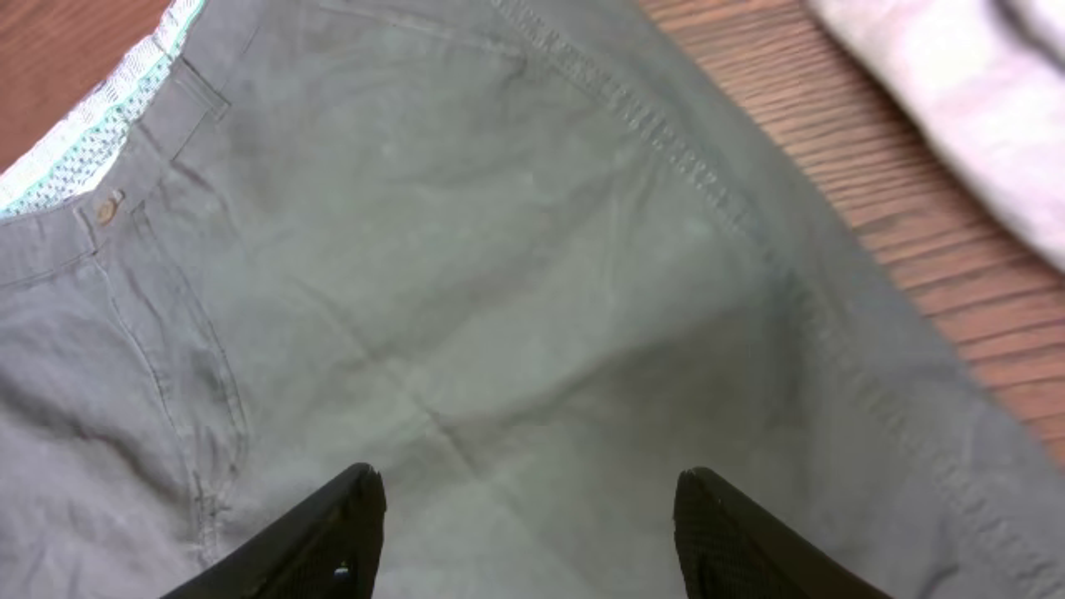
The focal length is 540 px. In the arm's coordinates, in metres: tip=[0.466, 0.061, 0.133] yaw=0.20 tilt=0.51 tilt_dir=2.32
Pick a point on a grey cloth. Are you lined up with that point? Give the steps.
Grey cloth: at (468, 265)
Going straight down, the gripper lands at: (620, 380)
Gap right in the picture ≈ -0.070 m
Gap up in the picture ≈ 0.050 m
Picture right, in the arm's axes = (cos(yaw), sin(yaw)) = (cos(0.20), sin(0.20)) = (0.980, 0.199)
Picture up, in the arm's axes = (-sin(yaw), cos(yaw)) = (-0.199, 0.980)
Move = gap right × picture right + gap up × picture up = -0.070 × (0.980, 0.199) + 0.050 × (-0.199, 0.980) = (-0.079, 0.035) m
Target = tip + move = (0.466, 0.061) + (-0.079, 0.035) = (0.387, 0.096) m
Distance to move = √((-0.079)² + 0.035²) = 0.086 m
Lined up (within 0.02 m)? 0.086 ≥ 0.02, so no
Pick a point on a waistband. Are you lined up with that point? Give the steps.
Waistband: at (50, 238)
Going straight down, the gripper lands at: (620, 380)
Gap right in the picture ≈ -0.357 m
Gap up in the picture ≈ 0.071 m
Picture right, in the arm's axes = (cos(yaw), sin(yaw)) = (cos(0.20), sin(0.20)) = (0.980, 0.199)
Picture up, in the arm's axes = (-sin(yaw), cos(yaw)) = (-0.199, 0.980)
Move = gap right × picture right + gap up × picture up = -0.357 × (0.980, 0.199) + 0.071 × (-0.199, 0.980) = (-0.364, -0.001) m
Target = tip + move = (0.466, 0.061) + (-0.364, -0.001) = (0.102, 0.060) m
Distance to move = √((-0.364)² + (-0.001)²) = 0.364 m
Lined up (within 0.02 m)? 0.364 ≥ 0.02, so no
